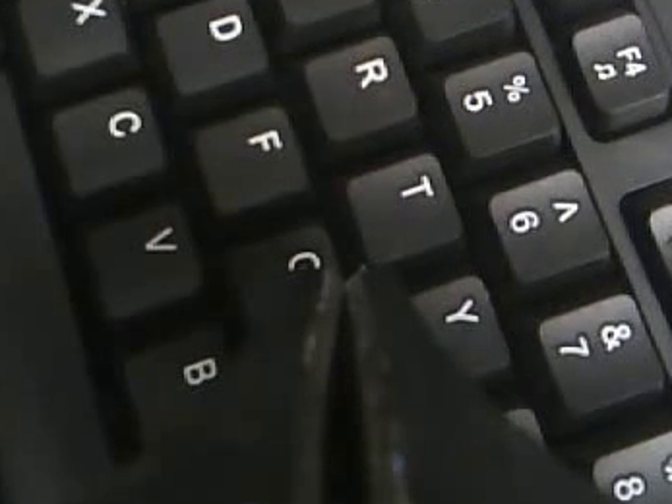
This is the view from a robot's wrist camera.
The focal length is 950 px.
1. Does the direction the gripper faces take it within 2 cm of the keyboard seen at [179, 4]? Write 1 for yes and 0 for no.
0
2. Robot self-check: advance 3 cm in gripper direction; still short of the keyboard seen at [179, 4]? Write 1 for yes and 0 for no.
1
